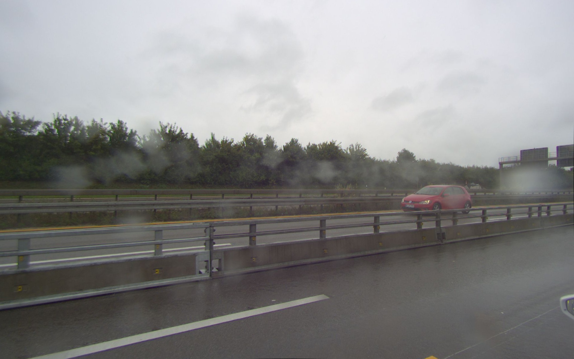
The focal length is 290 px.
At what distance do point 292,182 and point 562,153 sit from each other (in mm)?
57209

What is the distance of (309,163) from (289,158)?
4517mm

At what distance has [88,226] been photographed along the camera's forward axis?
30.7 ft

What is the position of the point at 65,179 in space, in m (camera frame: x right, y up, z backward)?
(-22.97, 0.23, -30.27)

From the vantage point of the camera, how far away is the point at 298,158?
144 ft

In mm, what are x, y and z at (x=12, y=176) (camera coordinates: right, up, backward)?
(-26585, 453, -28307)

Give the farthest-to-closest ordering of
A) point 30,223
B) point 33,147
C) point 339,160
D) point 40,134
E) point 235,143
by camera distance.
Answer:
point 339,160 → point 235,143 → point 40,134 → point 33,147 → point 30,223

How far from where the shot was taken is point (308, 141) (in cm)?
4780

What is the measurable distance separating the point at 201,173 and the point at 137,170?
23.8ft

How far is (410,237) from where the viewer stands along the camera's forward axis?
710cm

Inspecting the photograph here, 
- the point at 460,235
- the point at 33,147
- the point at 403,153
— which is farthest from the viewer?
the point at 403,153

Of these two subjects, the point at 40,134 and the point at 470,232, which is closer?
the point at 470,232

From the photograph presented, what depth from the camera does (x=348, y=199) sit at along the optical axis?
16114 millimetres

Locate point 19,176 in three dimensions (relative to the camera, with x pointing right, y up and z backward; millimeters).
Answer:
(-26302, 442, -28709)

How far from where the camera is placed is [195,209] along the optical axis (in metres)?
12.6

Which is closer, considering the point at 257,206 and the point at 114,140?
the point at 257,206

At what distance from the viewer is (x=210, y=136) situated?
39098mm

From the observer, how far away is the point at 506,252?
8.33 m

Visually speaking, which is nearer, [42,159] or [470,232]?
[470,232]

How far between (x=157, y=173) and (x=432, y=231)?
32.9 meters

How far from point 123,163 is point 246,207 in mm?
25298

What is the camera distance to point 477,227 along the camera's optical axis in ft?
28.5

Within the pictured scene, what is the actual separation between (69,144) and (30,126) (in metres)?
3.73
